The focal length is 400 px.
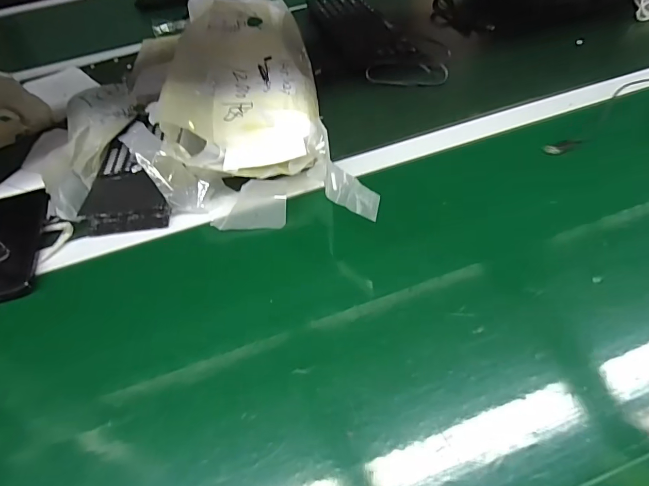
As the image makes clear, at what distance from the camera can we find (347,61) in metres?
0.646

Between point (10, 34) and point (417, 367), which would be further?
point (10, 34)

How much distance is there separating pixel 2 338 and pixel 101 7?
81.4 cm

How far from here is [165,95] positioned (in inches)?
19.03

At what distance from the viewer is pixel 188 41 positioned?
0.572 metres

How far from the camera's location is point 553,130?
1.831ft

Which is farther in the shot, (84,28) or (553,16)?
(84,28)

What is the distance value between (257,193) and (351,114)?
22.7 centimetres

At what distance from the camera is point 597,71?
25.94 inches

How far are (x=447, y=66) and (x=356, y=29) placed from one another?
0.631 feet

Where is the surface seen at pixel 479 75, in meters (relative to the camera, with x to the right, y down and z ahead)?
(0.255, -0.279, 0.648)

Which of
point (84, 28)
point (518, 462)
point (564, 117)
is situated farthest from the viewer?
point (84, 28)

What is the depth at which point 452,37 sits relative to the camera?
2.436 ft

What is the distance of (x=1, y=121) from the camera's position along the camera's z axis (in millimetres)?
584

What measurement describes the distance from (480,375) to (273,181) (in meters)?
0.285

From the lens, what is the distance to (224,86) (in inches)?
21.28

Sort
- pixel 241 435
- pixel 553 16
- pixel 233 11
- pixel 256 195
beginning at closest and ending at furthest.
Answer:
pixel 256 195
pixel 233 11
pixel 553 16
pixel 241 435

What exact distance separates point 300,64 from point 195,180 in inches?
11.37

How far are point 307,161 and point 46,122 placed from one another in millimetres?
499

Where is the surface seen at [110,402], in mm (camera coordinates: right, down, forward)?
(-521, 382, 965)

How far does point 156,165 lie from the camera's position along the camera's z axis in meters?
0.465

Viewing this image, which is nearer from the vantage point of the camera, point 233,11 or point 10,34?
point 233,11

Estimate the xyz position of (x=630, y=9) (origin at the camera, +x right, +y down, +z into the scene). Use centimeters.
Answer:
(58.1, -44.9, 75.6)
